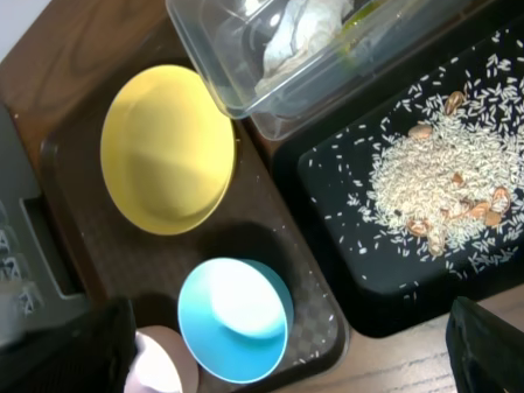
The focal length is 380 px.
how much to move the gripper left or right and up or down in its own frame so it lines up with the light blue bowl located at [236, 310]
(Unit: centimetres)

left by 5.5 cm / down by 21.4 cm

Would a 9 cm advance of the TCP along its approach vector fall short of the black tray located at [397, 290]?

yep

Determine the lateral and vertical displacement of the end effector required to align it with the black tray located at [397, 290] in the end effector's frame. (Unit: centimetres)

right by 9.9 cm / down by 15.2 cm

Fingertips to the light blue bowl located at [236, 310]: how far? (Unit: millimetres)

about 329 mm

